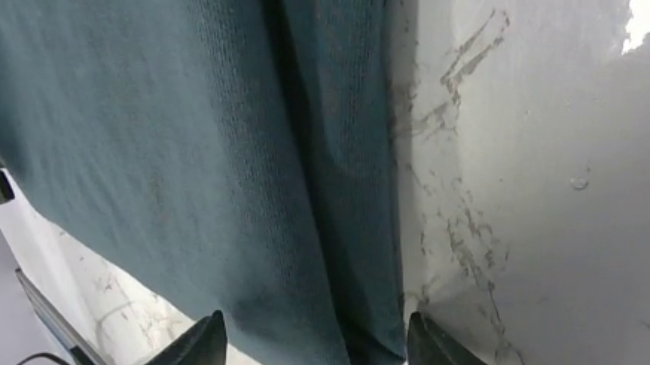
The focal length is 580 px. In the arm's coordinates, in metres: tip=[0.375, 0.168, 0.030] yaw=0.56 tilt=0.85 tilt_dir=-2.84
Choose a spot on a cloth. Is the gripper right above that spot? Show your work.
Cloth: at (179, 42)
Going straight down, the gripper lands at: (315, 330)
Gap right in the picture ~ -0.026 m
Gap up in the picture ~ 0.070 m
Picture right, in the arm's axes = (cos(yaw), sin(yaw)) = (cos(0.56), sin(0.56)) = (0.847, 0.531)
Picture up, in the arm's axes = (-sin(yaw), cos(yaw)) = (-0.531, 0.847)
Move = gap right * picture right + gap up * picture up = -0.026 * (0.847, 0.531) + 0.070 * (-0.531, 0.847) = (-0.059, 0.045) m
Target = tip + move = (0.375, 0.168) + (-0.059, 0.045) = (0.316, 0.213) m
Distance to move = sqrt((-0.059)**2 + 0.045**2) = 0.074 m
Lined up (within 0.02 m)? 0.074 >= 0.02, so no
